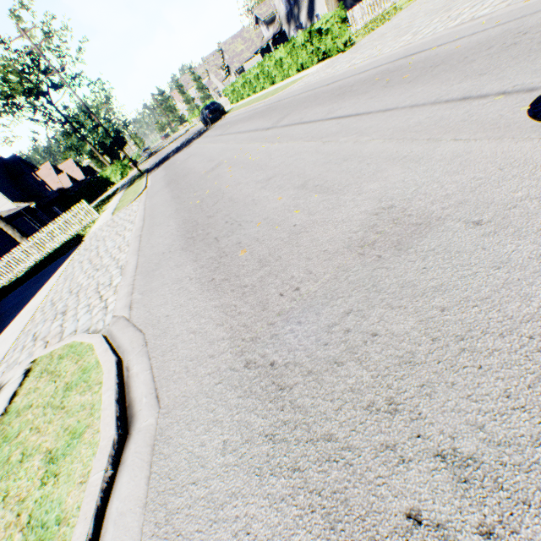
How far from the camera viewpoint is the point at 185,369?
255 cm

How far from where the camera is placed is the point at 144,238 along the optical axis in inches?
275

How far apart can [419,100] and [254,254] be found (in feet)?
12.1

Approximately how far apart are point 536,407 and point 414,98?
4908 millimetres

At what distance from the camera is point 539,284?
4.97 feet

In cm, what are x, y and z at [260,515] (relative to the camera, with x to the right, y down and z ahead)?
(-5, 126, 139)

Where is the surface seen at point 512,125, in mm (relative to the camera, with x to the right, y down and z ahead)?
(2387, -1429, 2666)

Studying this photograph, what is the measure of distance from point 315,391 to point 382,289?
898 millimetres

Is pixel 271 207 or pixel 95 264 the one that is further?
pixel 95 264

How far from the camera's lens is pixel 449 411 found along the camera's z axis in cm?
131

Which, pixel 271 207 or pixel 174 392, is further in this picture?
pixel 271 207

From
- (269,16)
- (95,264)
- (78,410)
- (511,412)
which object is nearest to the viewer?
(511,412)

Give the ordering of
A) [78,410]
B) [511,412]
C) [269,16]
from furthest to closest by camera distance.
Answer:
1. [269,16]
2. [78,410]
3. [511,412]

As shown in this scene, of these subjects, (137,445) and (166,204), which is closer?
(137,445)

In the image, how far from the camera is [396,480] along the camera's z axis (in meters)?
1.23

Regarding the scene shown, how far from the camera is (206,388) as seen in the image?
2.24 metres

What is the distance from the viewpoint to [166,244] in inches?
221

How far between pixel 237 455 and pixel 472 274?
189 cm

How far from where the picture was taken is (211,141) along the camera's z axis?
51.8ft

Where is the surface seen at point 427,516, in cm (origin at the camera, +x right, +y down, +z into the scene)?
(64, 100, 110)

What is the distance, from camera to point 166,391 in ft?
8.11

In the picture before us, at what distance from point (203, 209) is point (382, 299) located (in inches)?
199

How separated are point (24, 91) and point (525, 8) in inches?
1830
